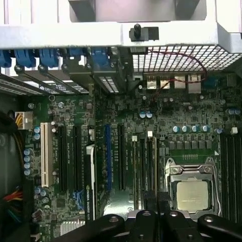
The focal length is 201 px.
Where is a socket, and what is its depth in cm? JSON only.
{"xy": [191, 193], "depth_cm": 27.3}
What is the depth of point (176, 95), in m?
0.283
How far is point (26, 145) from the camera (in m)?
0.275
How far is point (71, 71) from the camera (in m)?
0.172
